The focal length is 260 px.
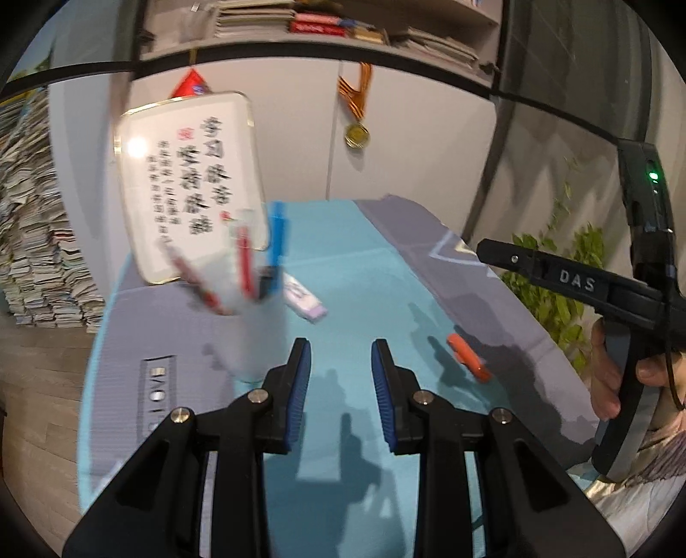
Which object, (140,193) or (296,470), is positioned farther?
(140,193)

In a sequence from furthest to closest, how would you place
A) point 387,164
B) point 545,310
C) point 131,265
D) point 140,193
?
point 387,164 → point 545,310 → point 131,265 → point 140,193

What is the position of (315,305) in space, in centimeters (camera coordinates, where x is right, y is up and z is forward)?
(-3.1, -2.7, 28.0)

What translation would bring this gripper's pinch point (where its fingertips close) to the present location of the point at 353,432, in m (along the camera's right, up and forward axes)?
(0.008, -0.090, 0.061)

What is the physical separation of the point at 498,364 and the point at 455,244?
0.246m

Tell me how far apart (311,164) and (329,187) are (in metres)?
0.085

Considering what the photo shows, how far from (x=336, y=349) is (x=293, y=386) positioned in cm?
17.2

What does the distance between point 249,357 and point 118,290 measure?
0.249m

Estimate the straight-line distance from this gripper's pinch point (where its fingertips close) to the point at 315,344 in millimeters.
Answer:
133

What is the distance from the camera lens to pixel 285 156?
590 millimetres

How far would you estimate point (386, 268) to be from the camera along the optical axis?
1.197 ft

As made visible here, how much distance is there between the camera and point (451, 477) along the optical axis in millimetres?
44

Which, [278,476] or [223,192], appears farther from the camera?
[223,192]

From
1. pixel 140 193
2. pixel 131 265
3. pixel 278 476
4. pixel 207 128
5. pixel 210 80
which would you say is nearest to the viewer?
pixel 278 476

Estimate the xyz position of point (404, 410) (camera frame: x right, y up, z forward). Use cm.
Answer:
(1.8, -3.9, 7.1)

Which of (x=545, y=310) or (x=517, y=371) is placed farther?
(x=545, y=310)

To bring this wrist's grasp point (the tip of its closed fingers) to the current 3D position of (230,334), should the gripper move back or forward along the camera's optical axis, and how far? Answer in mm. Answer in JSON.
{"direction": "forward", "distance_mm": 36}

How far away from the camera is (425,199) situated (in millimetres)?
794

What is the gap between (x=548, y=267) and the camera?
0.105 m

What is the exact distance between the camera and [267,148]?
1.844 feet

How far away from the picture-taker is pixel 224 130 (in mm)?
286

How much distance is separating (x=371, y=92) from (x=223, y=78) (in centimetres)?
36.0

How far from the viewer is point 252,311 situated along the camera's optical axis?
6.39 inches

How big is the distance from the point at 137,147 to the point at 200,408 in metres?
0.314

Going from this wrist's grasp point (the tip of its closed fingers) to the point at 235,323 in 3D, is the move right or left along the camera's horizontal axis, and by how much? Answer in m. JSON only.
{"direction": "left", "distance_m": 0.072}

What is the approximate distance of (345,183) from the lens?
2.248 ft

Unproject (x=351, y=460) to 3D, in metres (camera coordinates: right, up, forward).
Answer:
(0.006, -0.141, 0.171)
